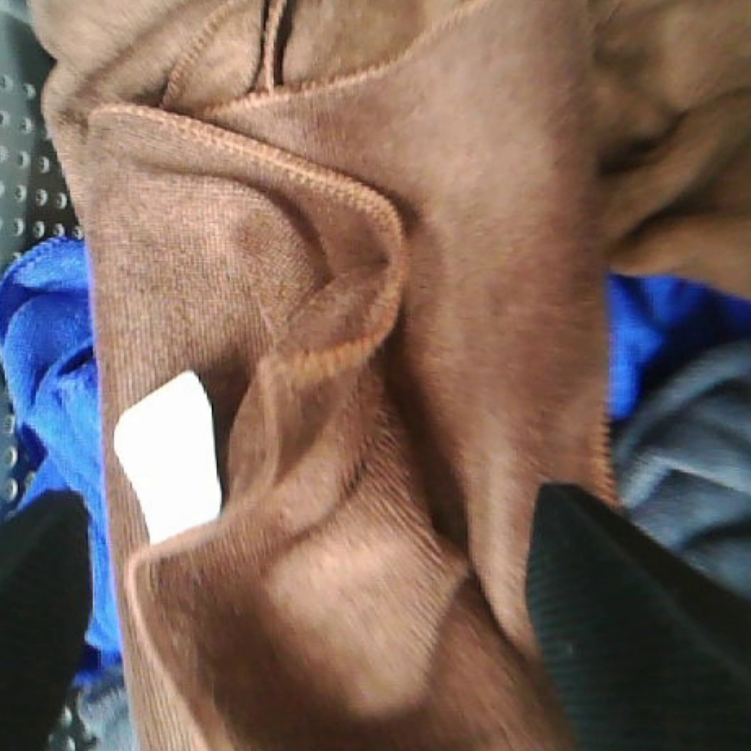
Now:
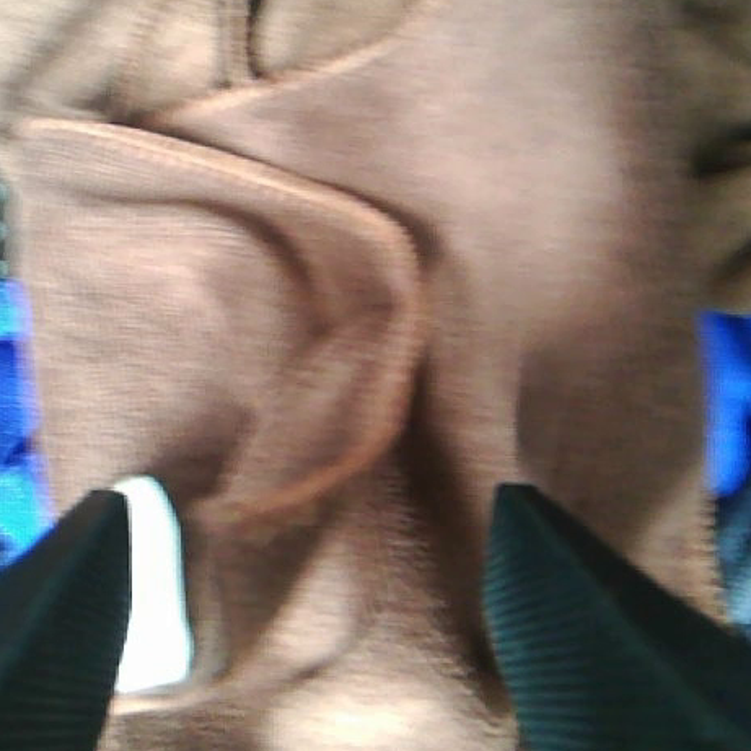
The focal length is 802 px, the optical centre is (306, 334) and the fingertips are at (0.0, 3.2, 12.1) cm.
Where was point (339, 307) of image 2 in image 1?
[338, 261]
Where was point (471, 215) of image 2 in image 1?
[441, 196]
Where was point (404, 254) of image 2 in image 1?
[390, 223]
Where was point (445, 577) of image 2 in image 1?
[409, 458]
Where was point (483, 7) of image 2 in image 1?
[458, 43]
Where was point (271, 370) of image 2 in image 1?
[283, 303]
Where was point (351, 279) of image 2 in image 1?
[348, 240]
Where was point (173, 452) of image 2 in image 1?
[199, 367]
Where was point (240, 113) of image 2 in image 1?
[265, 111]
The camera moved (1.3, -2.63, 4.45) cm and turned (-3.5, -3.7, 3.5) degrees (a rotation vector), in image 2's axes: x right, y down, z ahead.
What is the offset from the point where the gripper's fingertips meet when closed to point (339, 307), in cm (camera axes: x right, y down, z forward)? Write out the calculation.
Match in image 1: (338, 261)
Lens distortion: small
Corrected for the turn = (338, 261) rotated by (3.5, 3.7, -3.5) degrees = (384, 207)
Shift in y = 207 - 307 = -100 px
Pixels from centre = 207 - 334 = -127 px
Depth = (focal length * move down - pixels from centre * move ahead) / shift = (802 * (-2.63) - (-127) * 4.45) / (-100) = (-2109.26 - (-565.15)) / (-100) = -1544.11 / (-100) = 15.4 cm
Right of the camera = (x - centre x) * depth / focal length = (339 - 306) * 15.4 / 802 = 0.6 cm
Down from the camera = (y - centre y) * depth / focal length = (307 - 334) * 15.4 / 802 = -0.5 cm
From the fingertips = (right, down, depth) - fingertips = (0.6, -0.5, 15.4) - (0.0, 3.2, 12.1) = (0.6, -3.7, 3.3) cm
Between the fingers? no
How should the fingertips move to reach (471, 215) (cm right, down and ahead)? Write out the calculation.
Match in image 1: (441, 196)
Lens distortion: small
Corrected for the turn = (441, 196) rotated by (3.5, 3.7, -3.5) degrees = (487, 133)
Shift in y = 133 - 215 = -82 px
Pixels from centre = 133 - 334 = -201 px
Depth = (focal length * move down - pixels from centre * move ahead) / shift = (802 * (-2.63) - (-201) * 4.45) / (-82) = (-2109.26 - (-894.45)) / (-82) = -1214.81 / (-82) = 14.8 cm
Right of the camera = (x - centre x) * depth / focal length = (471 - 306) * 14.8 / 802 = 3.0 cm
Down from the camera = (y - centre y) * depth / focal length = (215 - 334) * 14.8 / 802 = -2.2 cm
From the fingertips = (right, down, depth) - fingertips = (3.0, -2.2, 14.8) - (0.0, 3.2, 12.1) = (3.0, -5.4, 2.7) cm
Between the fingers? no
